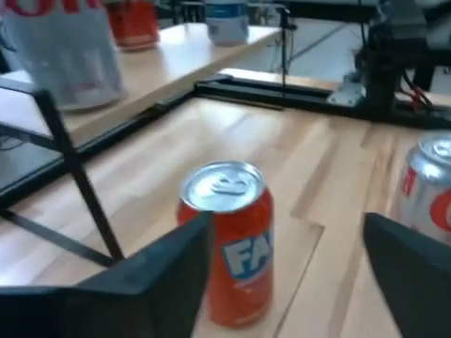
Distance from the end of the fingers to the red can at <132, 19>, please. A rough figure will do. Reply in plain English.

The distance from the fingertips to the red can at <132, 19> is 37 cm.

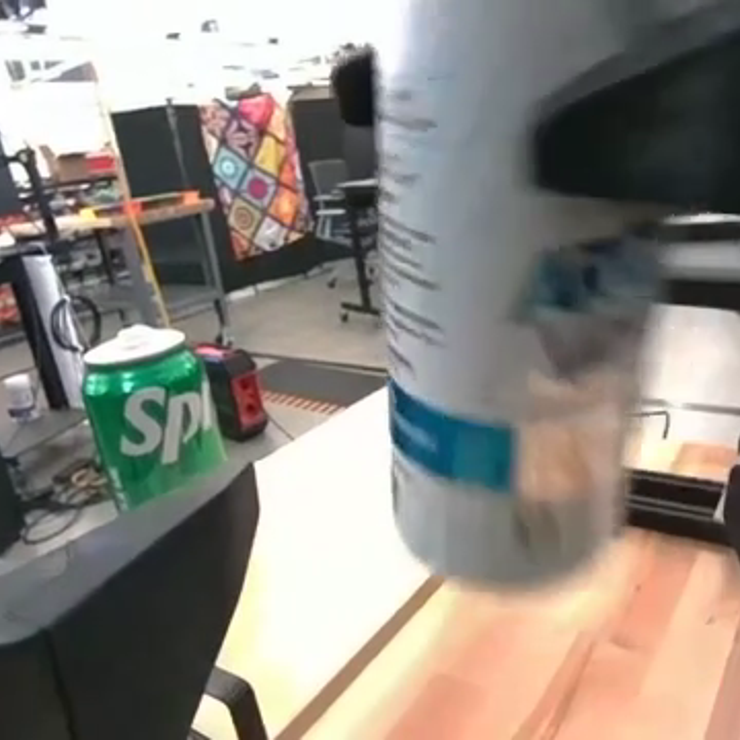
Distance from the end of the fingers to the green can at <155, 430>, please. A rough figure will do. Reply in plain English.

The distance from the fingertips to the green can at <155, 430> is 28 cm.

